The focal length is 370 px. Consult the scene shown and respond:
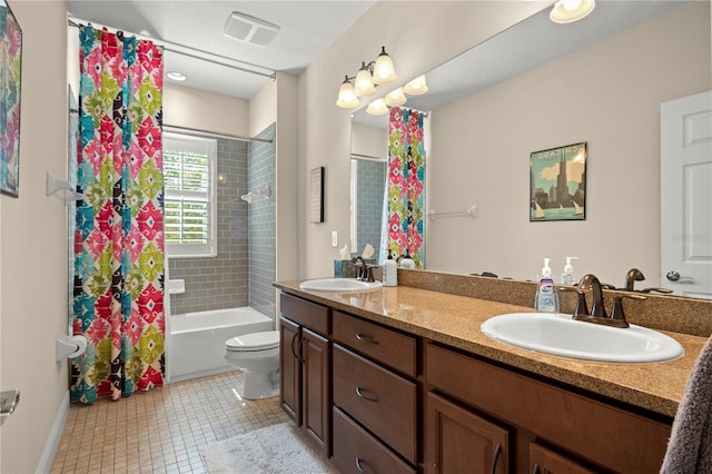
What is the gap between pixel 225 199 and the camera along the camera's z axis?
4.13 meters

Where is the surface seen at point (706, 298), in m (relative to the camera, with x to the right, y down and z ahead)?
(1.01, 0.18, 1.07)

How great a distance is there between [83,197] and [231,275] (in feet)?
6.01

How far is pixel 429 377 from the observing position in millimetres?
1167

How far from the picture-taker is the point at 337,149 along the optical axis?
283 centimetres

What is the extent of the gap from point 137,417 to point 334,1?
2.95m

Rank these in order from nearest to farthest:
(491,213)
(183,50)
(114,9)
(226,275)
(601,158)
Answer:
(601,158) < (491,213) < (114,9) < (183,50) < (226,275)

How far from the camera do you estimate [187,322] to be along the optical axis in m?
3.78

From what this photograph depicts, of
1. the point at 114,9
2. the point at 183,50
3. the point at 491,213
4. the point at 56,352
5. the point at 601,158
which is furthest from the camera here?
the point at 183,50

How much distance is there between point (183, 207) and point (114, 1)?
1973mm

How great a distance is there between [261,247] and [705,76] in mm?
3473

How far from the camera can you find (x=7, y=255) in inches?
48.2

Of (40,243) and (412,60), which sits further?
(412,60)

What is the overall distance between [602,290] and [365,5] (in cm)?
222

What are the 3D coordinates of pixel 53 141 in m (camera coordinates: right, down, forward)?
(-1.61, -0.51, 1.97)

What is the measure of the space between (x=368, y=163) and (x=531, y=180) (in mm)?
1218

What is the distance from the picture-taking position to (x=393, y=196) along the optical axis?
7.39 ft

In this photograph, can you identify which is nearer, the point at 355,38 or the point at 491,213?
the point at 491,213

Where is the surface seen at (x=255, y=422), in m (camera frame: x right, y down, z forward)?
(-0.63, 1.15, 2.30)

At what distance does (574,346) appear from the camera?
1134 millimetres

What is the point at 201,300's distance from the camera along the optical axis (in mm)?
3977

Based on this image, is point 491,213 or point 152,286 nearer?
point 491,213

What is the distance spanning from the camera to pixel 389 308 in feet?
4.83
